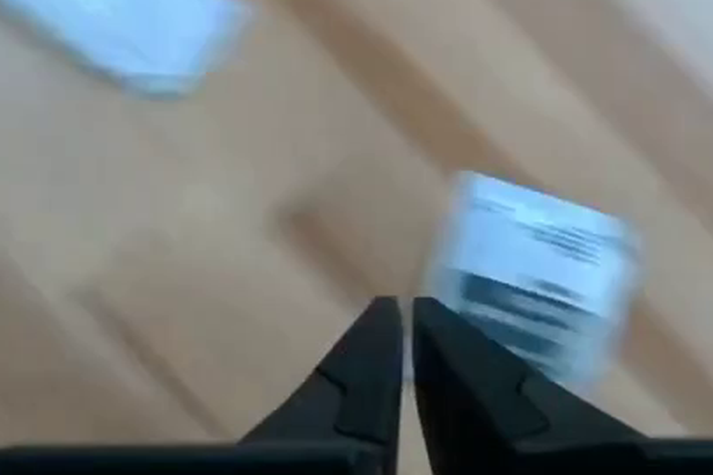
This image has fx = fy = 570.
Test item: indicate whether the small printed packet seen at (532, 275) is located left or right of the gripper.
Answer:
Right, as far as I can tell.
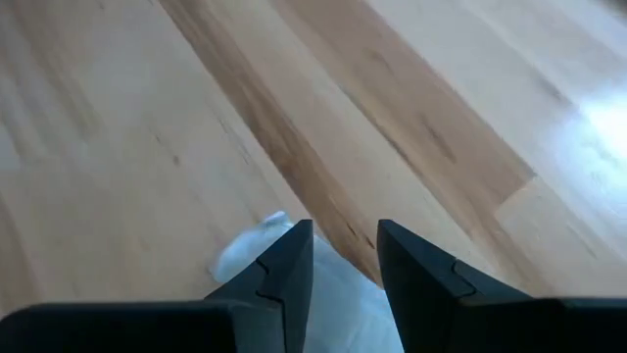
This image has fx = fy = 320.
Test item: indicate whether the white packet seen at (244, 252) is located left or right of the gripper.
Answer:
Left, as far as I can tell.
